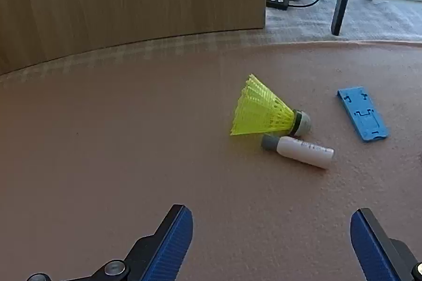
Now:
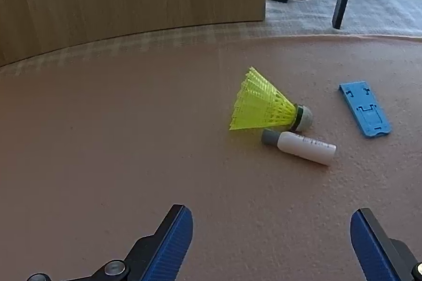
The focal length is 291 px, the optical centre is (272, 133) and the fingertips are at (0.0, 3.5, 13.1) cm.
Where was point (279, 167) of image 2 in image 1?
[278, 170]
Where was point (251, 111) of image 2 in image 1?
[251, 117]
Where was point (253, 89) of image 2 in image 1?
[253, 95]
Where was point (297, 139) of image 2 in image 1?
[296, 144]
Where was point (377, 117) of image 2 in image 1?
[375, 122]
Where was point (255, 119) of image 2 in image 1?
[255, 124]
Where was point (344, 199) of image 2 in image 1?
[341, 201]
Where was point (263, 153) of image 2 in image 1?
[263, 158]
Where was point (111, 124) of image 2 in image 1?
[115, 130]
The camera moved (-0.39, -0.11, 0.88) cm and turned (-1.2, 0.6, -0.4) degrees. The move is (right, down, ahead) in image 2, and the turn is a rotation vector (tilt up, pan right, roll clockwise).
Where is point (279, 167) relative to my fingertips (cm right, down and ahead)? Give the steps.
In image 1: (278, 170)
Lens distortion: small
Without the rotation = (278, 170) rotated by (1.2, -0.6, 0.4) degrees = (275, 164)
Shift in x = 275 − 279 = -4 px, too small to triangulate
Depth by eye ≈ 27.4 cm
Right of the camera = (x − centre x) × depth / focal length = (279 − 272) × 27.4 / 291 = 0.7 cm
Down from the camera = (y − centre y) × depth / focal length = (167 − 133) × 27.4 / 291 = 3.2 cm
From the fingertips = (right, down, depth) − fingertips = (0.7, 3.2, 27.4) − (0.0, 3.5, 13.1) = (0.7, -0.3, 14.3) cm
Would closing now pinch that exact spot? no
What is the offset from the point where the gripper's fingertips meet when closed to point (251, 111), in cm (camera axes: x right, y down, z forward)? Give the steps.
In image 1: (251, 117)
Lens distortion: small
Without the rotation = (251, 117) rotated by (1.2, -0.6, 0.4) degrees = (248, 111)
Shift in x = 248 − 251 = -3 px, too small to triangulate
Depth by eye ≈ 26.2 cm
Right of the camera = (x − centre x) × depth / focal length = (251 − 272) × 26.2 / 291 = -1.9 cm
Down from the camera = (y − centre y) × depth / focal length = (111 − 133) × 26.2 / 291 = -2.0 cm
From the fingertips = (right, down, depth) − fingertips = (-1.9, -2.0, 26.2) − (0.0, 3.5, 13.1) = (-1.9, -5.5, 13.1) cm
Would closing now pinch that exact spot? no
